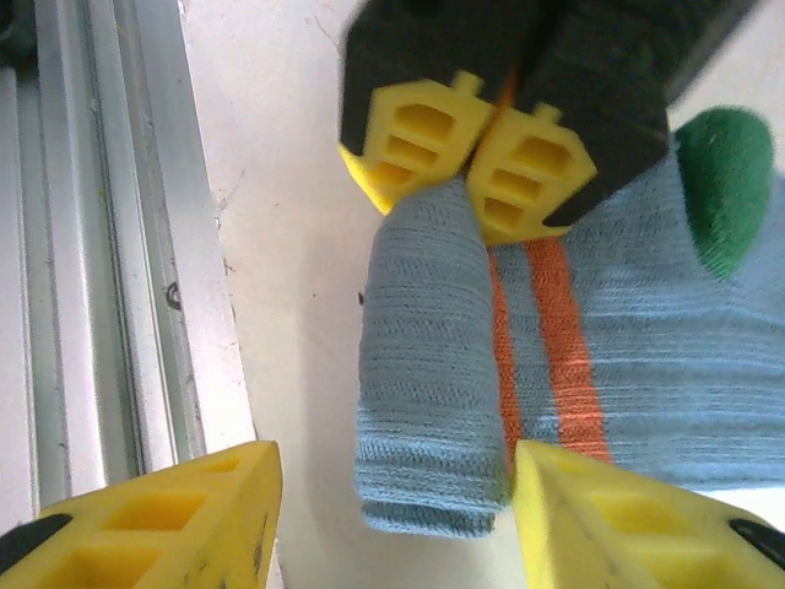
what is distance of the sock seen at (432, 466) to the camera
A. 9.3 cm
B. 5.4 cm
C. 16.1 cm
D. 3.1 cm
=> A
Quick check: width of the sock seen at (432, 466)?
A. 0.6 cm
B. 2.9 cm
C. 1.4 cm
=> B
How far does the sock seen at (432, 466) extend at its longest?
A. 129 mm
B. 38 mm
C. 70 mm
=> C
